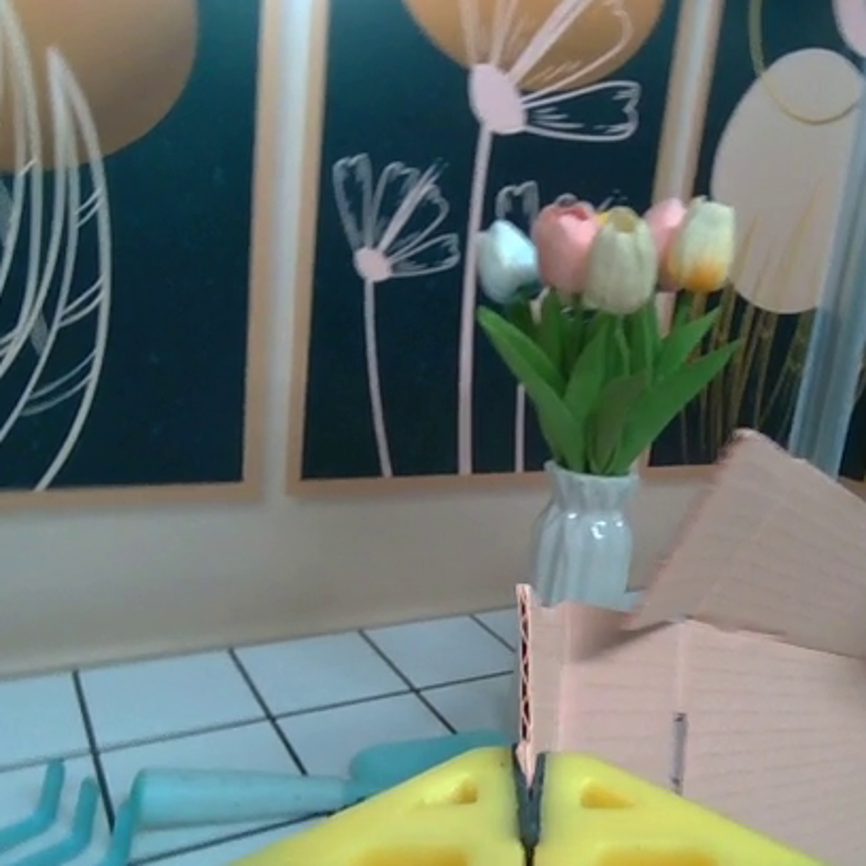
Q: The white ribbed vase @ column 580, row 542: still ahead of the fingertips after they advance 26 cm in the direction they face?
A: Yes.
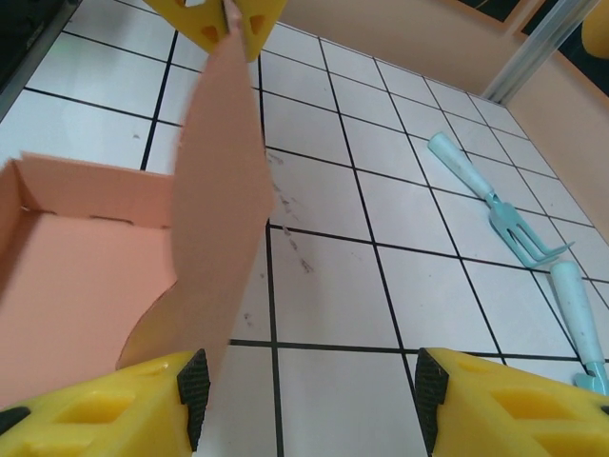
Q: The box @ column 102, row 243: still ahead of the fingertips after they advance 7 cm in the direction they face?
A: Yes.
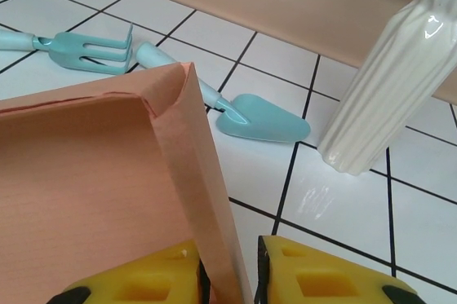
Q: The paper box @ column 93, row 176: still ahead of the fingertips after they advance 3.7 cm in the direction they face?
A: No.
